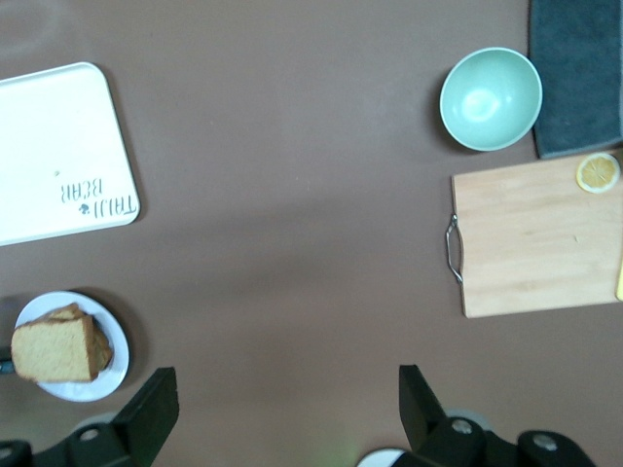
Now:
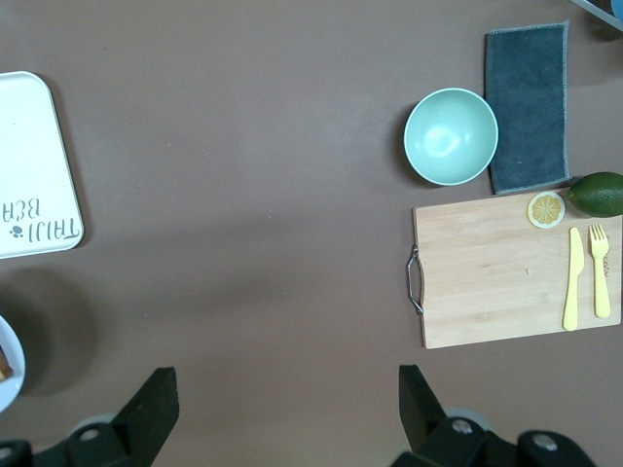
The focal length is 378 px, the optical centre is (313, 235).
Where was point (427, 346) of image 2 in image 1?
[467, 315]
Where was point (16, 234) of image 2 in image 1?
[84, 211]
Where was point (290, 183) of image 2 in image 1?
[327, 155]
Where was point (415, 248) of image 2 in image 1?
[454, 216]
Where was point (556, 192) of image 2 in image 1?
[610, 153]
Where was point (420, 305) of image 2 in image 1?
[459, 274]
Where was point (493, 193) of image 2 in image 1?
[537, 157]
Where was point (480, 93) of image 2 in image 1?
[523, 51]
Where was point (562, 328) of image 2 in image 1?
[615, 298]
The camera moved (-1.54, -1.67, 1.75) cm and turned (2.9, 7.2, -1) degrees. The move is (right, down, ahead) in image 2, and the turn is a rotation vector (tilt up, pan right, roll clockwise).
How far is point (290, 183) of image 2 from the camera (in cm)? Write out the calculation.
Match in image 1: (327, 155)
Lens distortion: small
With the camera's turn undone = (327, 155) rotated by (-2.9, -7.2, 1) degrees = (281, 174)
Parallax in x = 281 − 290 = -9 px, too small to triangulate
Estimated depth ≈ 58.3 cm
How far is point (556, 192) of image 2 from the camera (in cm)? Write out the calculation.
Match in image 1: (610, 153)
Lens distortion: small
With the camera's turn undone = (610, 153) rotated by (-2.9, -7.2, 1) degrees = (539, 183)
Parallax in x = 539 − 556 = -17 px
Pixels from centre = 539 − 313 = 226 px
Depth = (focal length × move right − pixels from centre × move ahead) ÷ parallax = (378 × (-1.54) − 226 × 1.75) ÷ (-17) = (-582.12 − 395.5) ÷ (-17) = -977.62 ÷ (-17) = 57.5 cm
